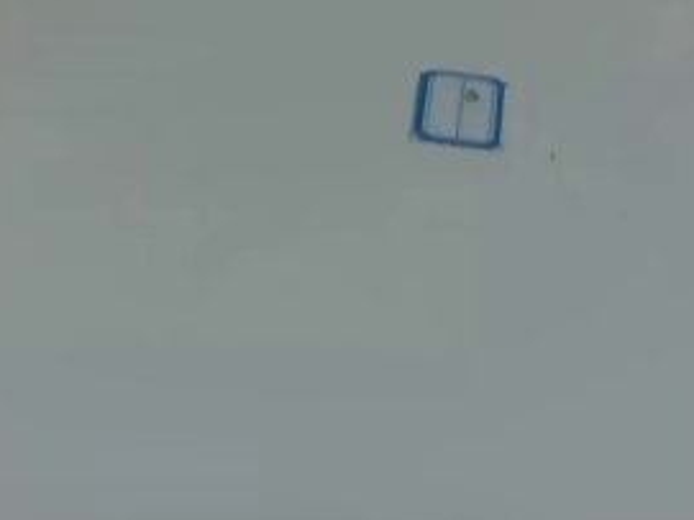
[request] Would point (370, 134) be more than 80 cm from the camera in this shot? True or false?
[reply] False
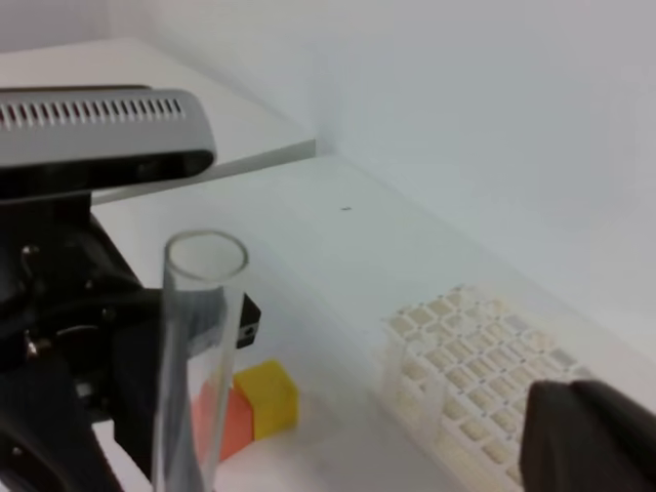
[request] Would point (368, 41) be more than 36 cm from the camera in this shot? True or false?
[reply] True
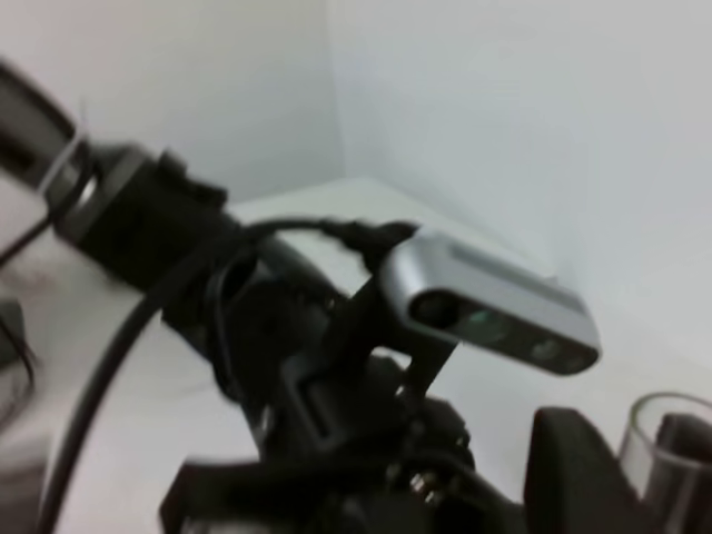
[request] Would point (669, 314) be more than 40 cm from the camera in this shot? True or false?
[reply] True
